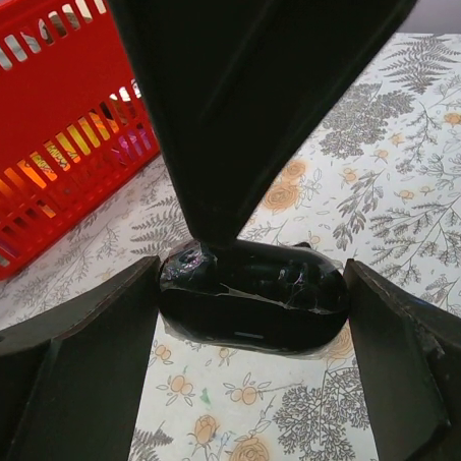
Input: How long is the black oval charging case physically?
Output: Around 6.2 centimetres
Input: need width of the black oval charging case
Output: Around 3.5 centimetres
Input: The black oval charging case — depth?
Output: Around 12.6 centimetres
